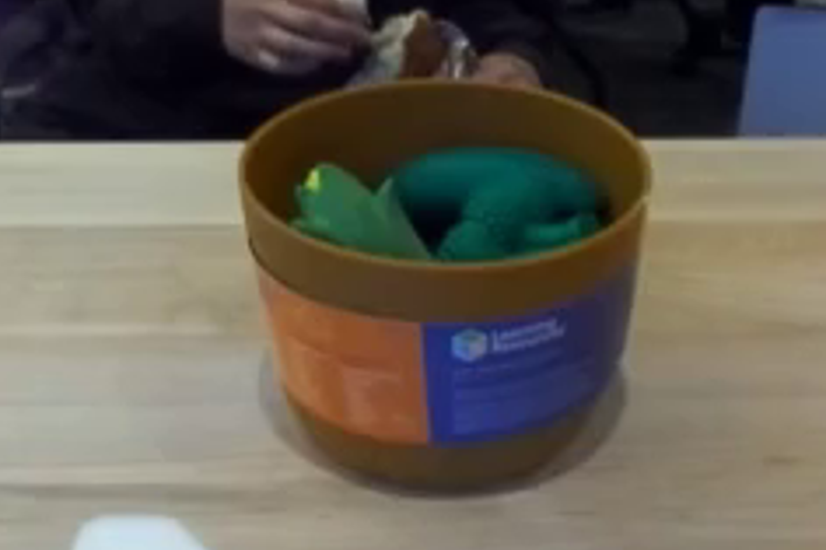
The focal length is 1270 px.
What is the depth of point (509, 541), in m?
0.42
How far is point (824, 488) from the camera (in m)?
0.44
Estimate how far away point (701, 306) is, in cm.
53.6
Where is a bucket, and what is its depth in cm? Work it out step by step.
Pixel: (446, 362)
Edge pixels: (260, 285), (631, 285)
Size in the image = 631 - 260 = 371 px
Physical size: about 12.0 cm
Distance = focal length * physical size / size in the image = 1270 * 12.0 / 371 = 41.1 cm
